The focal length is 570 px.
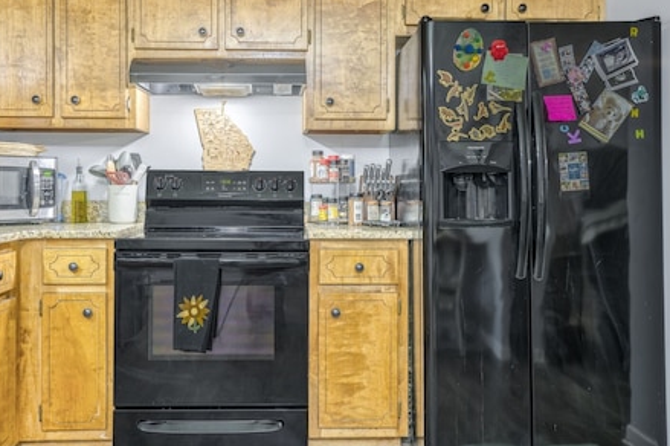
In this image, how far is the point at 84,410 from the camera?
232 centimetres

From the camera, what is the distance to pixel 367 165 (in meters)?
2.87

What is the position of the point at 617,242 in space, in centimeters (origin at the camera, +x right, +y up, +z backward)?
(107, -7, -225)

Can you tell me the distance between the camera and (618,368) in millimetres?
2285

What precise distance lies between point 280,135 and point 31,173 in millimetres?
1204

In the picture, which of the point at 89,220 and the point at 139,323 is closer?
the point at 139,323

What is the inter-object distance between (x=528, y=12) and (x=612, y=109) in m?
0.74

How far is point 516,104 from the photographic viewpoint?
85.2 inches

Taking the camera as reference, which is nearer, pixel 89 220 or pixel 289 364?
pixel 289 364

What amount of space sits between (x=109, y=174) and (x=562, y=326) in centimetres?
208

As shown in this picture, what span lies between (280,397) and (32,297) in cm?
109

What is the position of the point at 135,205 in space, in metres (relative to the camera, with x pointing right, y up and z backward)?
(-0.98, 0.09, -2.73)

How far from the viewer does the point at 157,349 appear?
2279 millimetres

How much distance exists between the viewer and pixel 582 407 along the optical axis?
2284mm

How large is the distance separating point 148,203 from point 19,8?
3.59ft

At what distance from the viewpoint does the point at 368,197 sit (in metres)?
2.72

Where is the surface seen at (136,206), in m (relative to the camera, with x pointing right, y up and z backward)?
(-0.98, 0.08, -2.76)

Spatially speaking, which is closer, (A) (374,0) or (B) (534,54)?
(B) (534,54)

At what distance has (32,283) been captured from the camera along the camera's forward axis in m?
2.28

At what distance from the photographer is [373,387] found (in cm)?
244

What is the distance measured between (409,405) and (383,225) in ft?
2.53
